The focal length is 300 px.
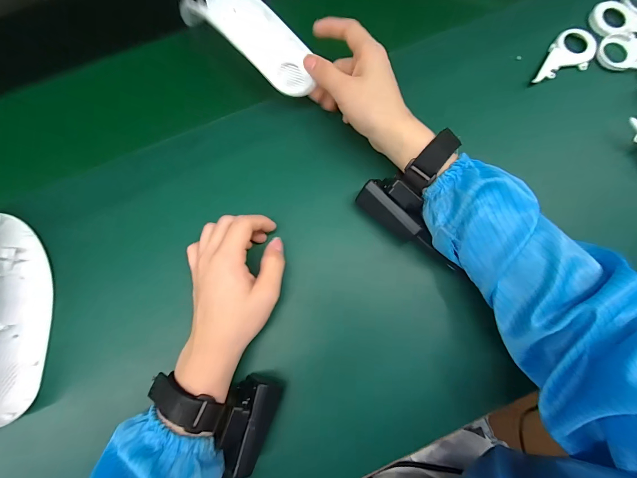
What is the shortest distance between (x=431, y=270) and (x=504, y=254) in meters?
0.074

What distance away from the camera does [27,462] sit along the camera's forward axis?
0.281 m

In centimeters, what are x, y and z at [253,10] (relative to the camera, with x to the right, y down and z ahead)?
(-6.8, -24.2, 32.0)

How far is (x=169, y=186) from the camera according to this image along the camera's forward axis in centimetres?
34.7

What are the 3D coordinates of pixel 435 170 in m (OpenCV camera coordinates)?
(0.103, -0.061, 0.267)

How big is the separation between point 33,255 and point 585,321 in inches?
19.13

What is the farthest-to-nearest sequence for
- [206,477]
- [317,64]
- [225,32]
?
[225,32] → [317,64] → [206,477]

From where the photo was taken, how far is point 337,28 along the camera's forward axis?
0.296 meters

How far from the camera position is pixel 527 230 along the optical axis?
24.3cm

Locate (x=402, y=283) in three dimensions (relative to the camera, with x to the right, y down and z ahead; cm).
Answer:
(8.9, 4.7, 32.0)

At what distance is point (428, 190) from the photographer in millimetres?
274

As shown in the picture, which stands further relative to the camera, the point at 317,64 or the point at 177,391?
the point at 317,64

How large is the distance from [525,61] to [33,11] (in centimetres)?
108.9

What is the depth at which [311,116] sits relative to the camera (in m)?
0.331

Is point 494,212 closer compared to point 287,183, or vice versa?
point 494,212

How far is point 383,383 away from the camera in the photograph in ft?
1.015

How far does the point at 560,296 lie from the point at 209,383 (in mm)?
279

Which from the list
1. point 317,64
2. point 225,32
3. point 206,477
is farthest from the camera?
point 225,32

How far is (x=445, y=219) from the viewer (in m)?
0.262

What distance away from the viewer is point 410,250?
0.314m

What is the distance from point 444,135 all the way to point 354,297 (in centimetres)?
18.6

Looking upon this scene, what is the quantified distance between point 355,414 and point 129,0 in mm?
1145
